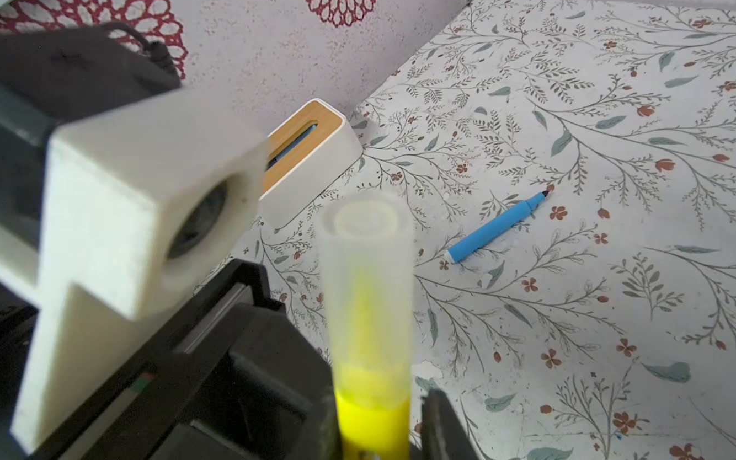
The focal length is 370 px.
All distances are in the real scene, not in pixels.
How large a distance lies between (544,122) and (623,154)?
97mm

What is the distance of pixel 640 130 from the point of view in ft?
1.212

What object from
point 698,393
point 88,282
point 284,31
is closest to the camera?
point 88,282

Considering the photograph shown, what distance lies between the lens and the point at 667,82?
38.5 cm

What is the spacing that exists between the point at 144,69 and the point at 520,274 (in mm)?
342

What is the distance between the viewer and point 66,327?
74 mm

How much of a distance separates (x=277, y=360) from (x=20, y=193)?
72mm

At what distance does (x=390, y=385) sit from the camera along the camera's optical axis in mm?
70

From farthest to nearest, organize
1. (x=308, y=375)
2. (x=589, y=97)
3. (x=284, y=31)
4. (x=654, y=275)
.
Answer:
(x=284, y=31) > (x=589, y=97) > (x=654, y=275) > (x=308, y=375)

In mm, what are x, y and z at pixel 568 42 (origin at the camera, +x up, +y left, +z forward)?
(246, -280, 489)

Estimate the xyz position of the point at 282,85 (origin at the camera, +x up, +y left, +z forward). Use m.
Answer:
(0.237, 0.148, 0.633)

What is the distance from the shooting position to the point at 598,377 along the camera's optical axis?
28.1 centimetres

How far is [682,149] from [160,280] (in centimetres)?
44.3

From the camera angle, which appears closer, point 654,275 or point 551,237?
point 654,275

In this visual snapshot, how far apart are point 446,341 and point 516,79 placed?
353mm

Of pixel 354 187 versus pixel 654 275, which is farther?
pixel 354 187

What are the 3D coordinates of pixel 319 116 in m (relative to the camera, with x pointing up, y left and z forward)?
(0.163, 0.073, 0.555)

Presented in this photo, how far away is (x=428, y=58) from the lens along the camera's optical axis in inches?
24.47

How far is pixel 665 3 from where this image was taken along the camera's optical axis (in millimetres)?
472

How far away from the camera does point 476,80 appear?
532mm

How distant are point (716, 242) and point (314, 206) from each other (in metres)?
0.439

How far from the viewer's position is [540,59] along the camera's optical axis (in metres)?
0.495

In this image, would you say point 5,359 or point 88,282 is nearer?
point 88,282
